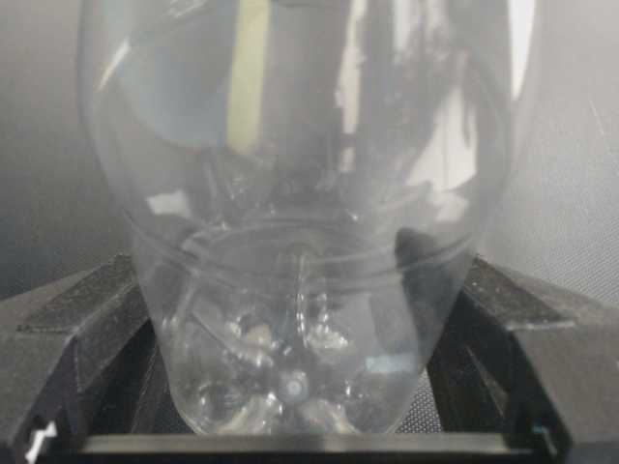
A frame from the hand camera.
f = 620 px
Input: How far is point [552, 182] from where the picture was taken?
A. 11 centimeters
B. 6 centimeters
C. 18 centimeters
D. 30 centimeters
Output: C
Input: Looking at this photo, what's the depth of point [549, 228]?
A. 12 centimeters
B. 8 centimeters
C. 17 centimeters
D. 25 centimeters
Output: C
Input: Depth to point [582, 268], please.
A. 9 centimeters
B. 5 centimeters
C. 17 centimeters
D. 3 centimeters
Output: C
